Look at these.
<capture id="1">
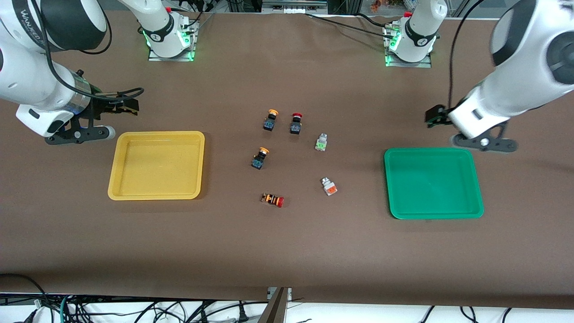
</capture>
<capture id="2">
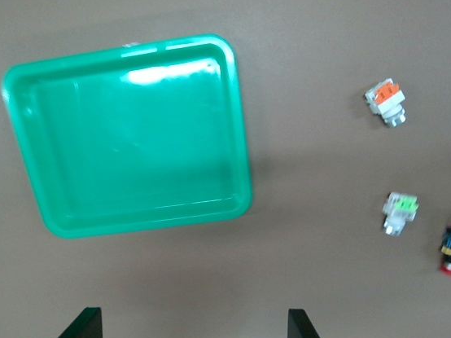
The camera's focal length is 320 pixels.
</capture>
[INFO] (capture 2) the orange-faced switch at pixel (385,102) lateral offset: right by 0.246 metres
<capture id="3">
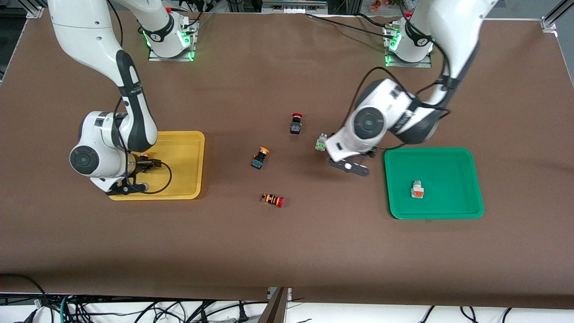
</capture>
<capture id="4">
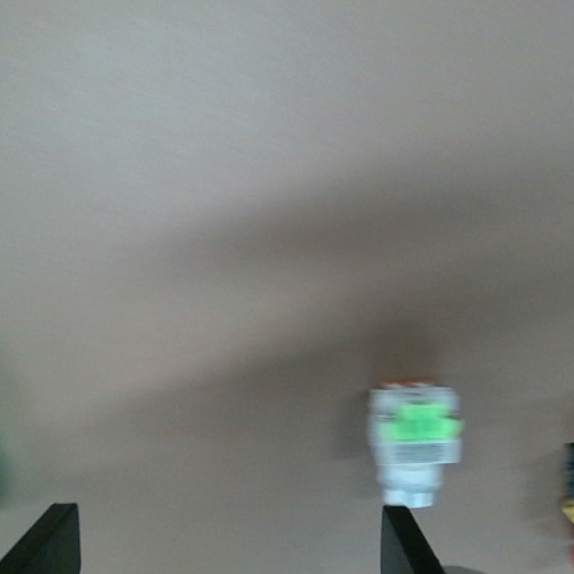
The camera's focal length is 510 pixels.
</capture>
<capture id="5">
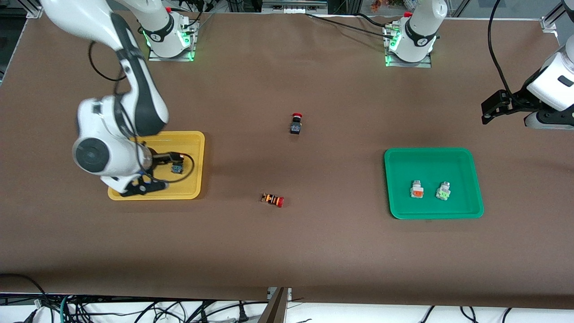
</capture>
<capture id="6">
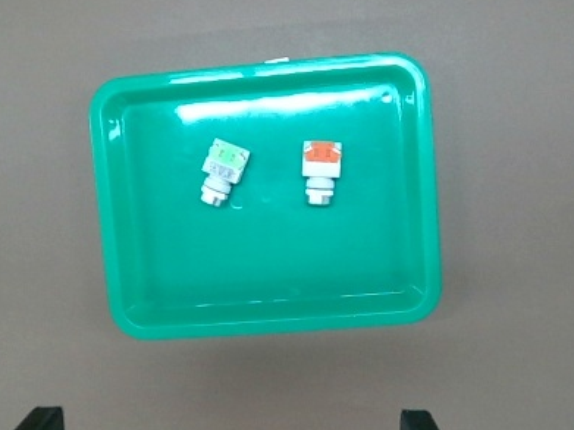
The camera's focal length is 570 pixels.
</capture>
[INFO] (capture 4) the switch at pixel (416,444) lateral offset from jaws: right by 0.087 metres
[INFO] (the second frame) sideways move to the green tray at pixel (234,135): right by 0.036 metres
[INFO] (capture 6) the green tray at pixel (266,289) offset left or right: right by 0.006 metres
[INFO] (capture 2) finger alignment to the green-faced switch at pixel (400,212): right by 0.291 metres, up by 0.009 metres
